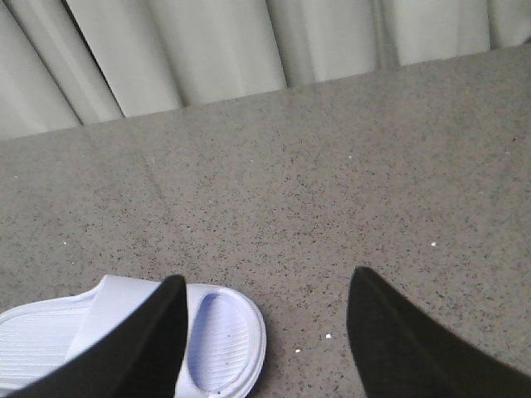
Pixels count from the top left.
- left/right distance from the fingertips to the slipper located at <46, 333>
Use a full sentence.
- Laterally, the slipper located at <46, 333> lies away from the gripper tips by 17.7 centimeters to the left.
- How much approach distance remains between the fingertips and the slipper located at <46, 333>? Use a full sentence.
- Along where the gripper points, the separation between its tips and the slipper located at <46, 333> is 17.3 centimeters.
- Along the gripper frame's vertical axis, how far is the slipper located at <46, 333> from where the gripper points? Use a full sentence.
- In the wrist camera image, the vertical offset of the slipper located at <46, 333> from the gripper's pointing line is 15.3 centimeters down.
